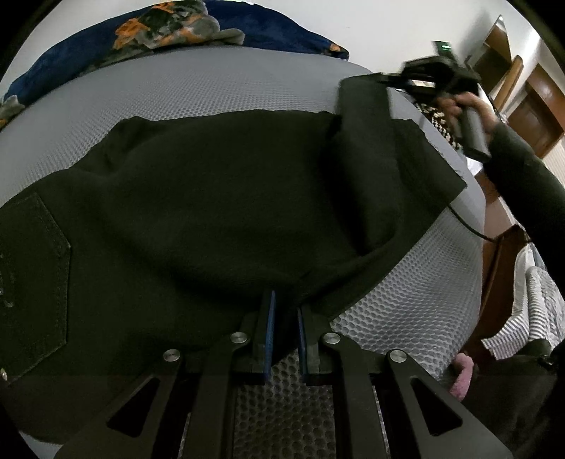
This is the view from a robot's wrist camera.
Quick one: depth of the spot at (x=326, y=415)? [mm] 103 mm
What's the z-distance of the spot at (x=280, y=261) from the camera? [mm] 139 mm
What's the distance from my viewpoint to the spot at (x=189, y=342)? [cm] 9.9 cm
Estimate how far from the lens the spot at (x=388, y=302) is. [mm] 153 mm
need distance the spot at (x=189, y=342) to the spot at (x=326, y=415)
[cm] 9.7 cm
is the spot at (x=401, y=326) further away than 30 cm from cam No
